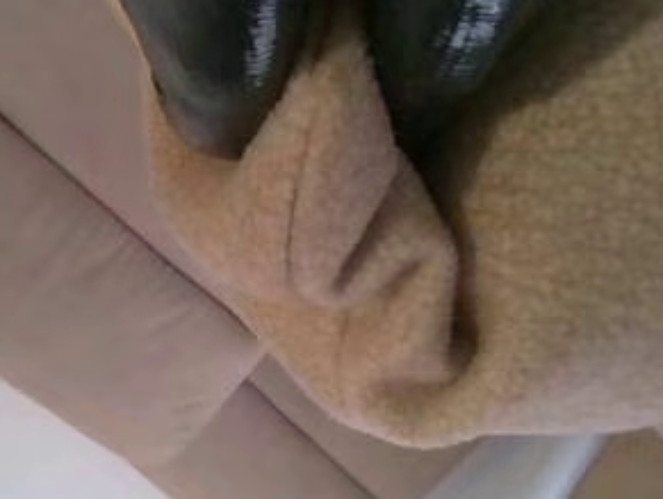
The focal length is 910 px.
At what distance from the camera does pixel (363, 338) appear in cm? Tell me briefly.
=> About 9.1 cm from the camera.
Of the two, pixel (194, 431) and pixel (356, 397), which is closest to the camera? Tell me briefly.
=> Pixel (356, 397) is closer.
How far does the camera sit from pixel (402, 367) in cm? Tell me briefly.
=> That's 9.2 cm.
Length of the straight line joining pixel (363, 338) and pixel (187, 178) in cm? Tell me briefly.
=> 2.3 cm or so.
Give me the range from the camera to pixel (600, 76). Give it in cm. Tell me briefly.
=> Depth: 8.5 cm.
